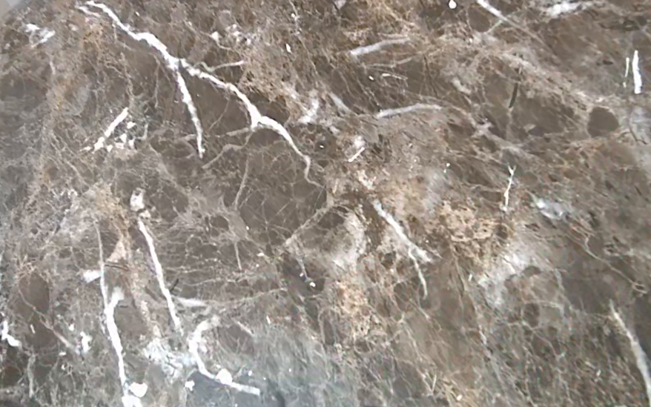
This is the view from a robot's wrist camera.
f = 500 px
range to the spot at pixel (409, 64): 32 cm
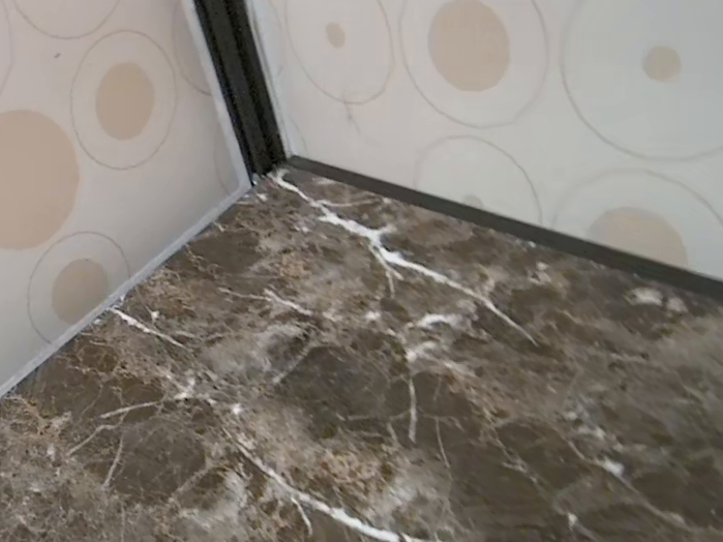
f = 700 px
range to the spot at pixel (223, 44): 60 cm
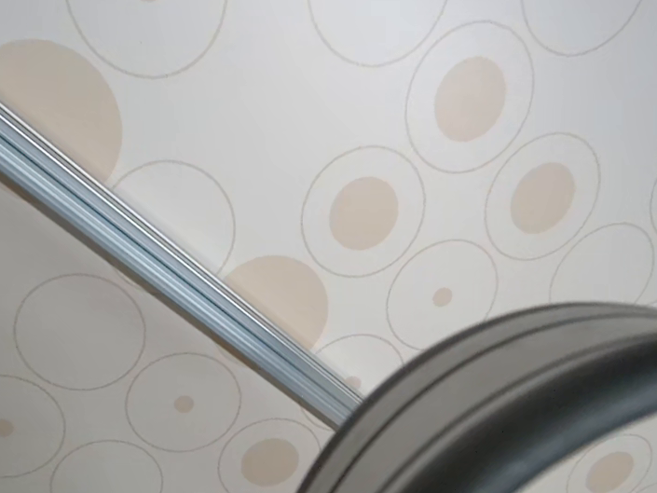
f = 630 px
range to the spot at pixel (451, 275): 57 cm
